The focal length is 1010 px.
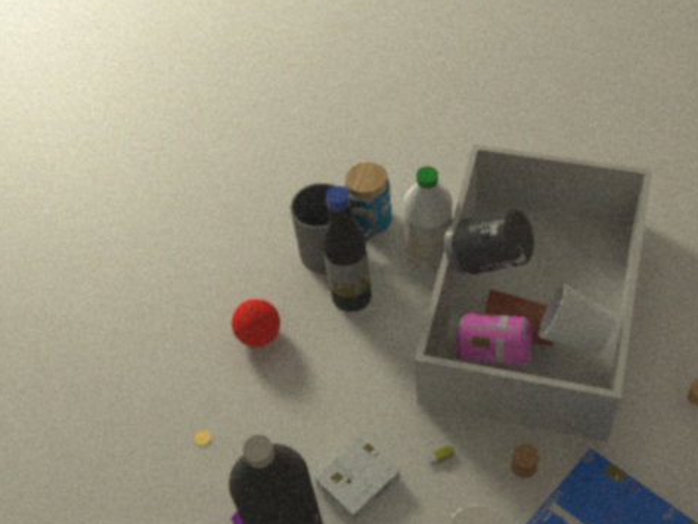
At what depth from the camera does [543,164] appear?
1476 millimetres

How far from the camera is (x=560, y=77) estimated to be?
5.683ft

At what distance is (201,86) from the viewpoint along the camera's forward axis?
1.79 meters

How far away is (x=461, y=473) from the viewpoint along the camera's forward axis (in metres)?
1.31

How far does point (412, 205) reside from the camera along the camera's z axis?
4.615 ft

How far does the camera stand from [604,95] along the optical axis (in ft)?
5.57

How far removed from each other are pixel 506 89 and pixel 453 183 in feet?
0.75

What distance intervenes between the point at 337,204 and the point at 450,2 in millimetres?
722

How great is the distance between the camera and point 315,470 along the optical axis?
133.3 cm

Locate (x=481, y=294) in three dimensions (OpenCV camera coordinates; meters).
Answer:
(0.195, 0.048, 1.476)

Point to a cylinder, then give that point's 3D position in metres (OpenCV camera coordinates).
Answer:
(524, 461), at (0.226, 0.256, 1.280)

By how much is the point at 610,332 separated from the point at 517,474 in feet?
0.72

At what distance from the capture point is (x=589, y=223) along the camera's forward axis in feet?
5.04

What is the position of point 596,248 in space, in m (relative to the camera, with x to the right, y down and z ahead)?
(0.372, -0.020, 1.508)
